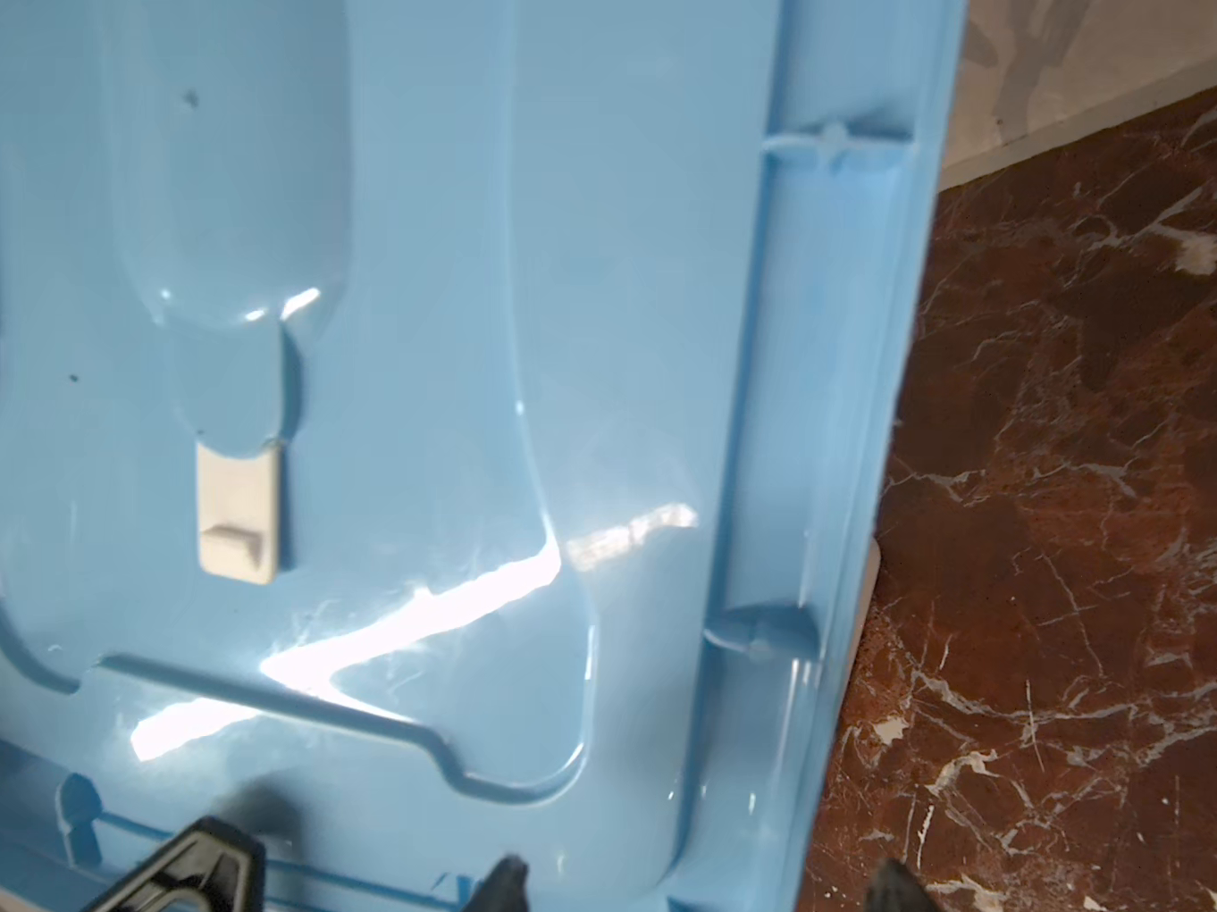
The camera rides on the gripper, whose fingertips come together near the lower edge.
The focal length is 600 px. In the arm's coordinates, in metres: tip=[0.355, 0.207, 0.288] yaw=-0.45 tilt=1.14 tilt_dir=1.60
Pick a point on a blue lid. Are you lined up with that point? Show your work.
Blue lid: pixel (507, 262)
Where the gripper would land if lowered straight down: (1122, 868)
Gap right in the picture ≈ 0.010 m, after correcting for the viewing angle (in raw pixels, the point is left of the landing spot)
Gap up in the picture ≈ 0.081 m
Picture right, in the arm's axes = (cos(yaw), sin(yaw)) = (cos(-0.45), sin(-0.45)) = (0.900, -0.435)
Picture up, in the arm's axes = (-sin(yaw), cos(yaw)) = (0.435, 0.900)
Move = gap right × picture right + gap up × picture up = 0.010 × (0.900, -0.435) + 0.081 × (0.435, 0.900) = (0.044, 0.069) m
New position = tip + move = (0.355, 0.207) + (0.044, 0.069) = (0.399, 0.276) m
Length of the move = √(0.044² + 0.069²) = 0.082 m
Lined up (within 0.02 m)? 0.082 ≥ 0.02, so no
